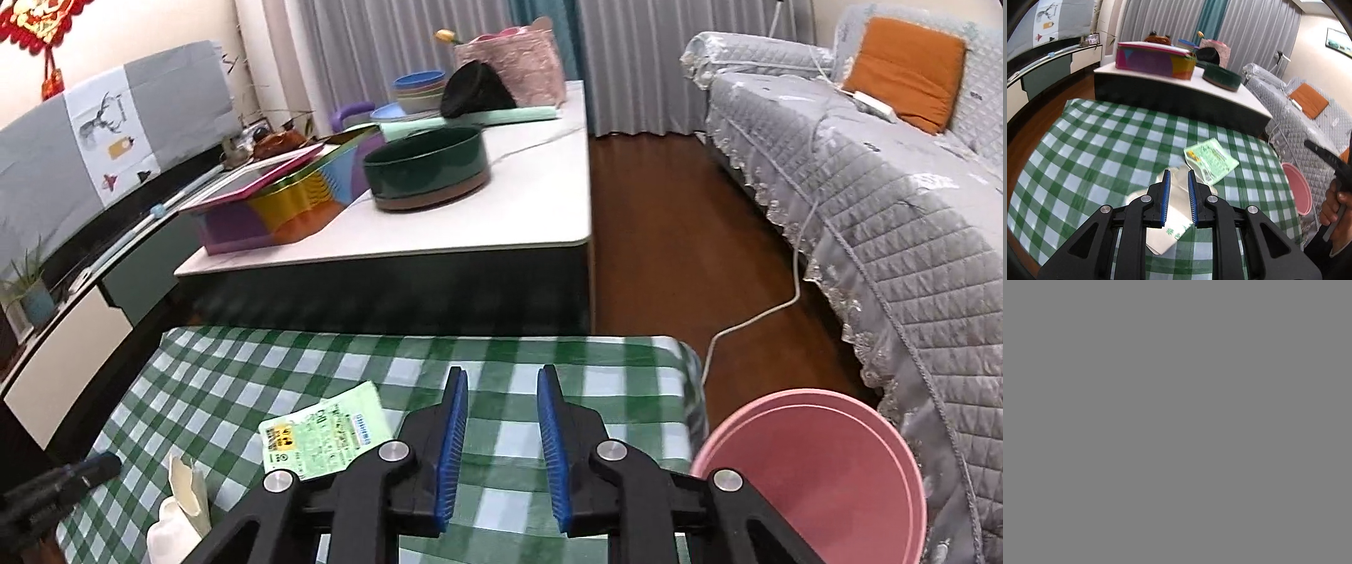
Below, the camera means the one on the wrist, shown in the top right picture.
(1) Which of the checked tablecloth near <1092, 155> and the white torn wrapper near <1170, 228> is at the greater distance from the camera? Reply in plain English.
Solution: Of the checked tablecloth near <1092, 155> and the white torn wrapper near <1170, 228>, the more distant from the viewpoint is the checked tablecloth.
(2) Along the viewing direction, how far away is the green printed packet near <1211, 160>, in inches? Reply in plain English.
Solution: In this image, the depth of the green printed packet near <1211, 160> is roughly 11.6 inches.
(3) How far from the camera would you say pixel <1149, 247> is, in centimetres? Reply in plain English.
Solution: Pixel <1149, 247> sits 14.0 centimetres from the camera.
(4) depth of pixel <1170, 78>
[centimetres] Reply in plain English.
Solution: Pixel <1170, 78> is at a depth of 34.4 centimetres.
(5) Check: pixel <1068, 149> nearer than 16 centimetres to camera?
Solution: no
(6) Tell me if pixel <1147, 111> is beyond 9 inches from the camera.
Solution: yes
